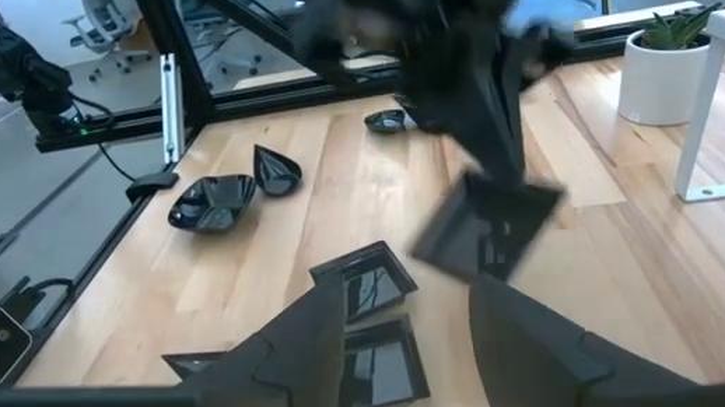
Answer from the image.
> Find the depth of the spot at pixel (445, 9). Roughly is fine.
Approximately 9 inches.
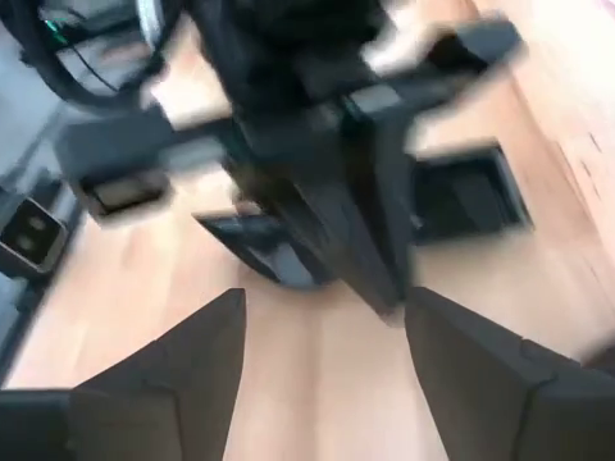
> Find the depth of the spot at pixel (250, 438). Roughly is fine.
Approximately 7 inches.
